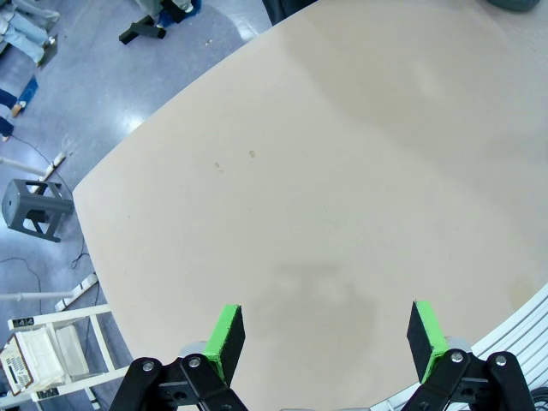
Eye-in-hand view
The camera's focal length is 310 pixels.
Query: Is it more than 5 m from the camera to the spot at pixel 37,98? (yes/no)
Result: no
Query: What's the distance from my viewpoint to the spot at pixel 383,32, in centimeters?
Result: 41.6 cm, roughly.
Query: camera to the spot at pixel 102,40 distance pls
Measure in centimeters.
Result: 189.3 cm, roughly.
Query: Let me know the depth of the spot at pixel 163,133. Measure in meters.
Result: 0.504 m or so.
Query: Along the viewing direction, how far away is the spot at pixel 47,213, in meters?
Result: Roughly 1.718 m.
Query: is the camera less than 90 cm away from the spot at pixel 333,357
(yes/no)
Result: yes
